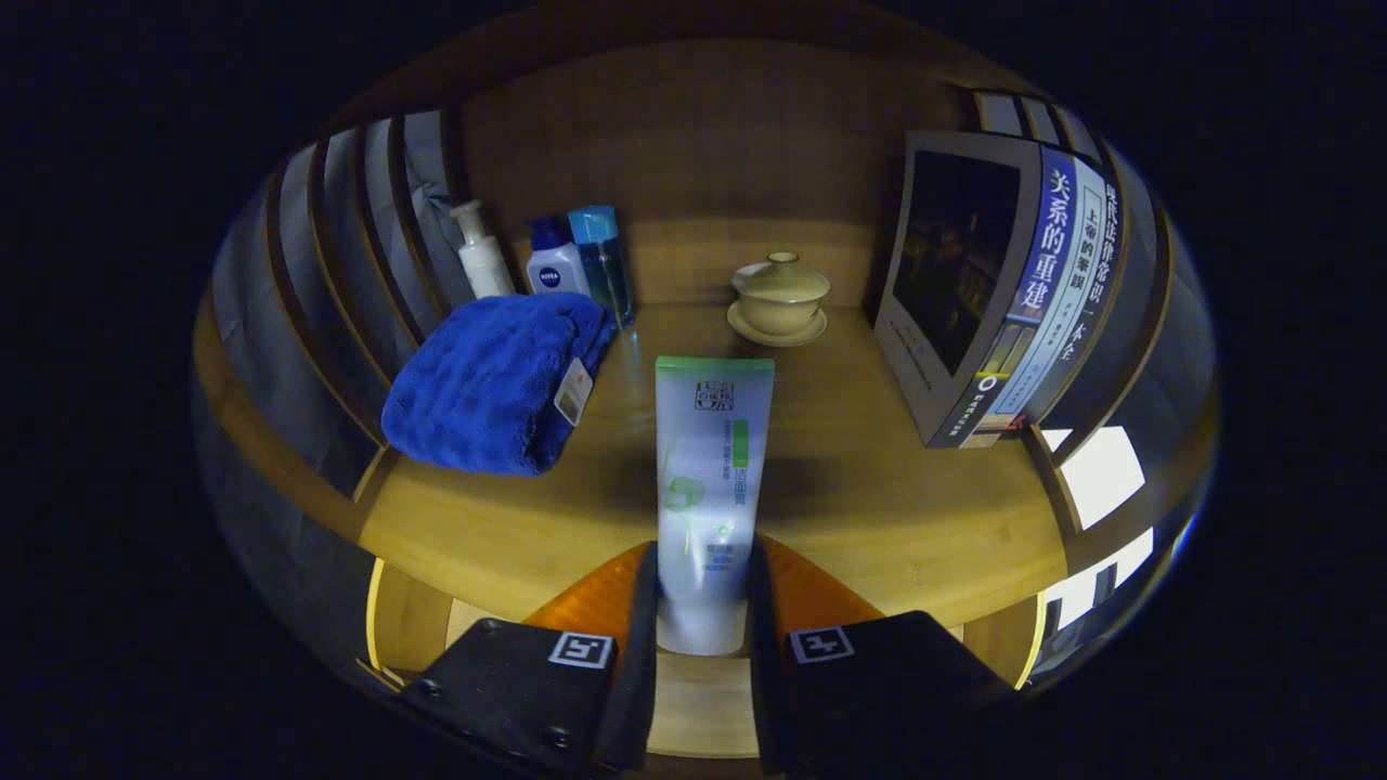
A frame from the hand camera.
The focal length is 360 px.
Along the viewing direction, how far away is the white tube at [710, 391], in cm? 10.8
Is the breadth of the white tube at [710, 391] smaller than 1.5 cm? No.
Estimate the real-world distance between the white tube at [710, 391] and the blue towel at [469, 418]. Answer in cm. 19.0
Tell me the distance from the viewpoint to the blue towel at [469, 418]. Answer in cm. 20.6
